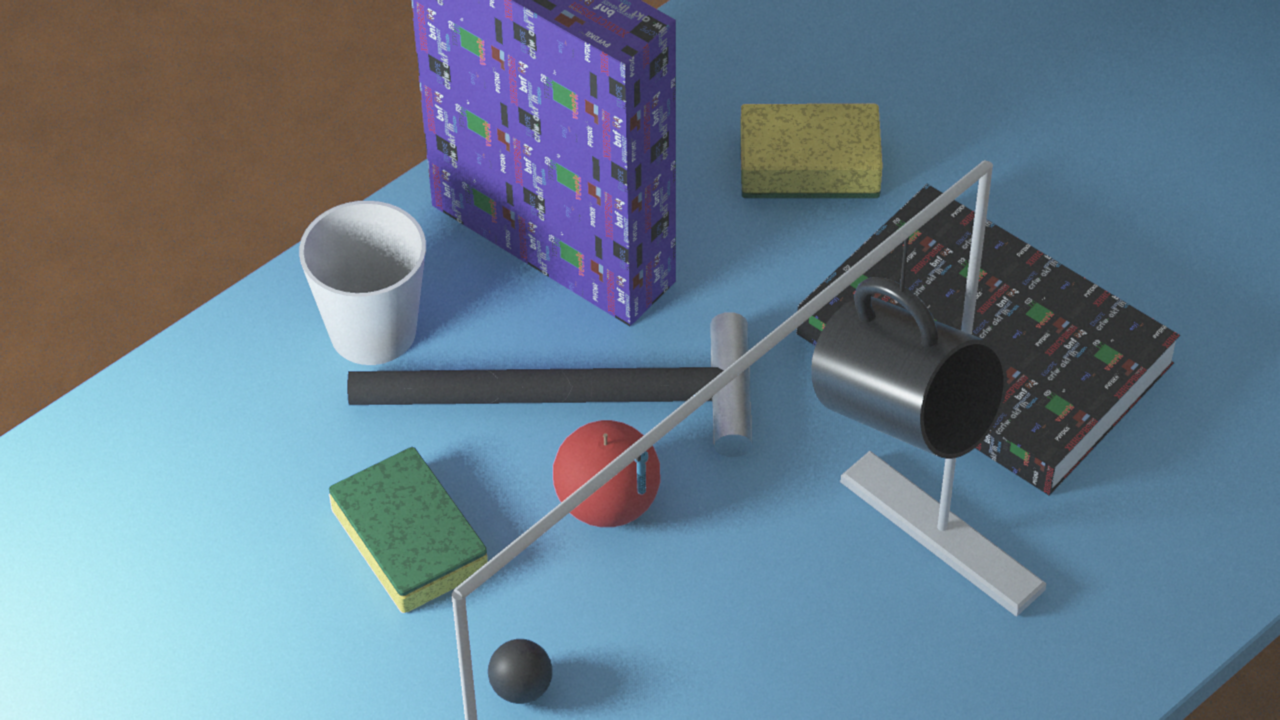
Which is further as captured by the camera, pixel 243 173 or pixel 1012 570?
pixel 243 173

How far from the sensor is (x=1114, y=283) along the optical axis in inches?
84.69

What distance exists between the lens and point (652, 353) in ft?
6.937

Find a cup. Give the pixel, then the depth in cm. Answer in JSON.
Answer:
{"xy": [366, 264], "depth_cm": 212.1}

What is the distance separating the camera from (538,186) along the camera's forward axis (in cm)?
208.6

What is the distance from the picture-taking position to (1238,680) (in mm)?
2664

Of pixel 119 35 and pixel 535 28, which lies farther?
pixel 119 35

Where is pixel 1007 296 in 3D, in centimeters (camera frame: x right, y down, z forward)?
(26.4, -4.6, 210.2)

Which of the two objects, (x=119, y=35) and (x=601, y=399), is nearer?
(x=601, y=399)

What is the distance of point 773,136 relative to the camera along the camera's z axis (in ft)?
7.213

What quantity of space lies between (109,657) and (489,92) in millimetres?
469

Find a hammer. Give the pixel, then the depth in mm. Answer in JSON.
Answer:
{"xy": [583, 386], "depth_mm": 2067}

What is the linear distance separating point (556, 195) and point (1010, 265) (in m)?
0.334

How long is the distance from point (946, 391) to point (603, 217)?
35.3cm

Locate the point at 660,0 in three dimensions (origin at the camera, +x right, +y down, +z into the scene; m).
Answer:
(0.023, -0.396, 3.218)

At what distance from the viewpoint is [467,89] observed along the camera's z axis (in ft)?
6.770

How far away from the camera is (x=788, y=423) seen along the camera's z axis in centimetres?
207.4

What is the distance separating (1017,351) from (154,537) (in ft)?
2.028

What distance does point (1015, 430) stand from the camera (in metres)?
2.027
